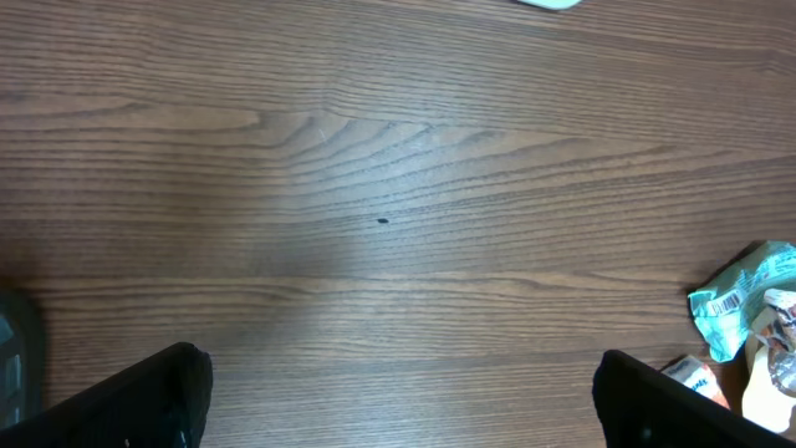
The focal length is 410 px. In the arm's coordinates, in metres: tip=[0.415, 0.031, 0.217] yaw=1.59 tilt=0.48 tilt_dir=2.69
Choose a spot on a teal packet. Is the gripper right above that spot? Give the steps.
Teal packet: pixel (728, 304)
Going straight down, the gripper lands at: (331, 258)
Offset right in the image ≈ 0.367 m
Offset up in the image ≈ -0.045 m
Image right, in the arm's axes = (cos(yaw), sin(yaw)) = (cos(1.59), sin(1.59)) = (-0.019, 1.000)
Image up, in the arm's axes = (-sin(yaw), cos(yaw)) = (-1.000, -0.019)
Move = offset right · image right + offset up · image up = 0.367 · (-0.019, 1.000) + (-0.045) · (-1.000, -0.019) = (0.038, 0.368) m
Target = tip + move = (0.415, 0.031) + (0.038, 0.368) = (0.453, 0.399) m
Distance to move = √(0.038² + 0.368²) = 0.370 m
Lined up (within 0.02 m)? 0.370 ≥ 0.02, so no
